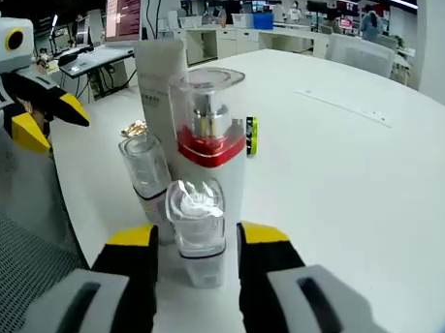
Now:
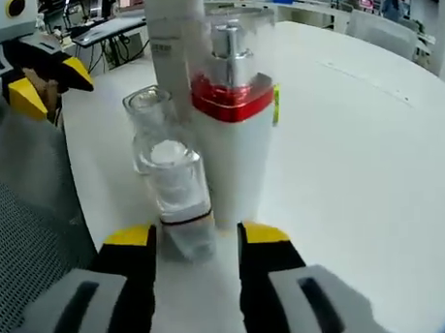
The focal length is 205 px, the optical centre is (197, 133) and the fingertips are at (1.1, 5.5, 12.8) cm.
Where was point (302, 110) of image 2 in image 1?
[280, 139]
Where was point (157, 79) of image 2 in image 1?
[147, 125]
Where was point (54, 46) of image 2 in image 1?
[50, 81]
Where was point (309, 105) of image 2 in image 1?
[286, 133]
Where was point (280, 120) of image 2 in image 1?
[258, 151]
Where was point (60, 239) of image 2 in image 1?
[53, 259]
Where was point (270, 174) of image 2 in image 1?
[250, 200]
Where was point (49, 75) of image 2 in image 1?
[45, 107]
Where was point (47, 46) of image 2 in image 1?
[43, 81]
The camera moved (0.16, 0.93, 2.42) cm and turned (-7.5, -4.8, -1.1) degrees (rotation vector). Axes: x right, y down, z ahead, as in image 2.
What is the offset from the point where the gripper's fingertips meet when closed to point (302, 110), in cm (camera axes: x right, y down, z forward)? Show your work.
Same point in image 1: (280, 139)
Lens distortion: too large to triangulate
Depth ≈ 28.5 cm
Right of the camera ≈ 16.3 cm
Down from the camera ≈ -3.6 cm
Offset = (right, down, depth) - fingertips = (16.3, -3.6, 28.5) - (1.1, 5.5, 12.8) = (15.2, -9.1, 15.7) cm
Between the fingers? no
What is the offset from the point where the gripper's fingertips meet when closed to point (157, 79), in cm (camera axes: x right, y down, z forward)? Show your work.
Same point in image 1: (147, 125)
Lens distortion: too large to triangulate
Depth ≈ 14.5 cm
Right of the camera ≈ -3.0 cm
Down from the camera ≈ -4.0 cm
Offset = (right, down, depth) - fingertips = (-3.0, -4.0, 14.5) - (1.1, 5.5, 12.8) = (-4.1, -9.5, 1.7) cm
Between the fingers? no
